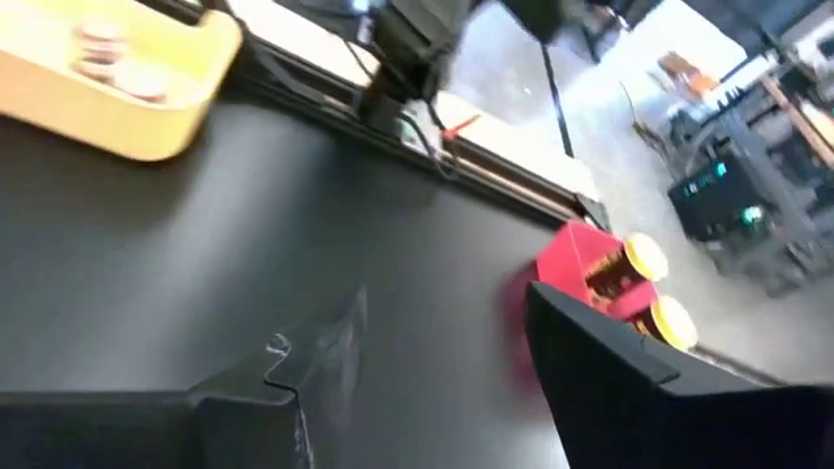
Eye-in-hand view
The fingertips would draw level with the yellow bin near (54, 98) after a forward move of 0.20 m.
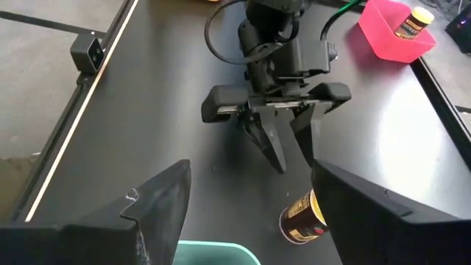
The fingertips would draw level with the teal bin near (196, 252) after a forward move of 0.09 m.
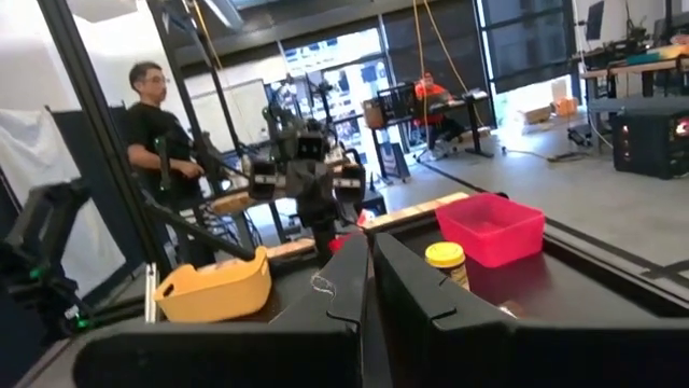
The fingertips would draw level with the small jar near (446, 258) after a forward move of 0.29 m.
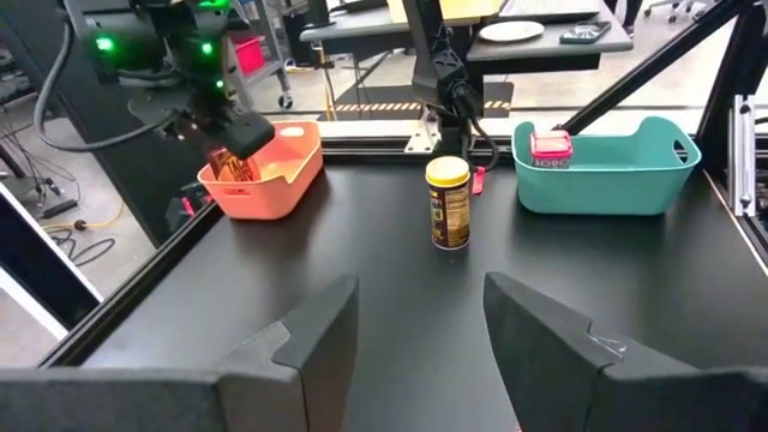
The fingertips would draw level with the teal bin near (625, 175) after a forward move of 0.34 m.
